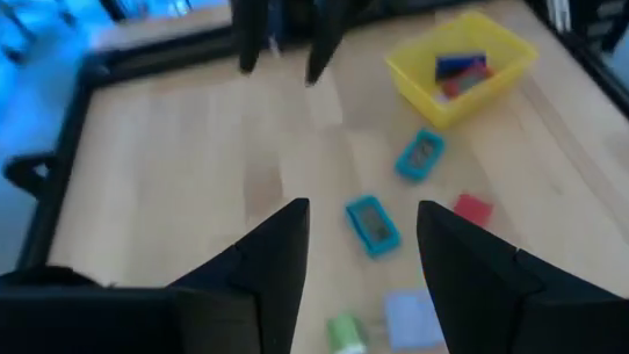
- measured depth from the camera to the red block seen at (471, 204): 0.39 metres
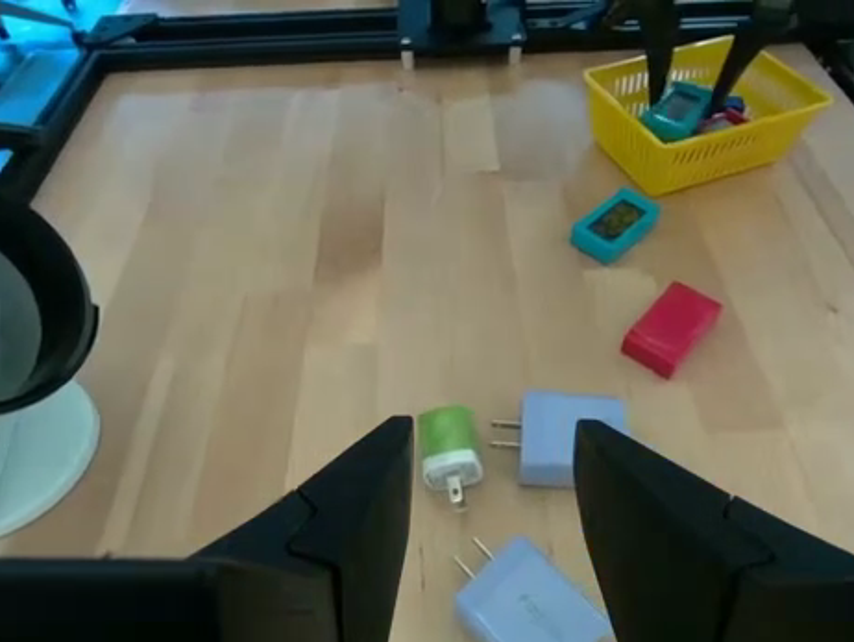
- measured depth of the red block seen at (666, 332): 0.36 metres
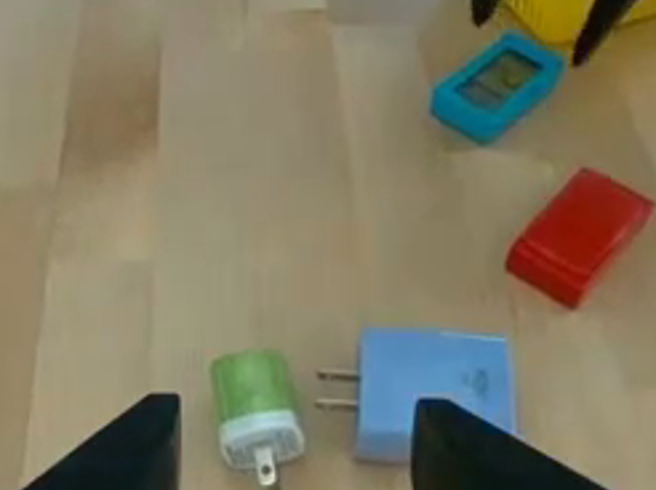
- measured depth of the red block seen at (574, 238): 0.36 metres
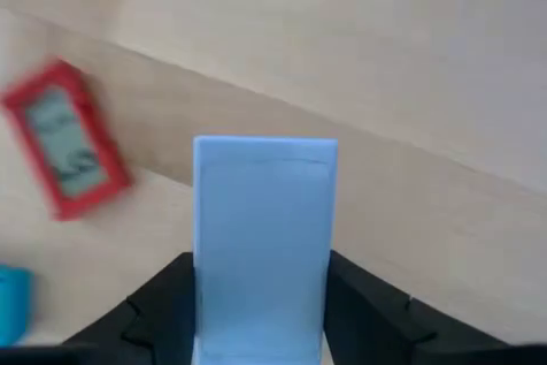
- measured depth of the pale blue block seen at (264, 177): 0.09 metres
